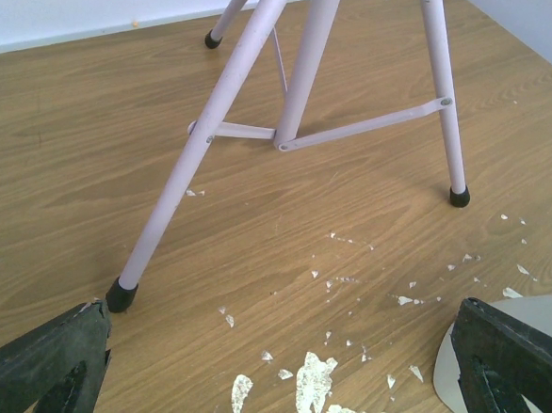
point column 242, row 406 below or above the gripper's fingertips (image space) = below
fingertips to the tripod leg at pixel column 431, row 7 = 0.23 m
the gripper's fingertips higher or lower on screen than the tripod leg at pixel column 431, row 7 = lower
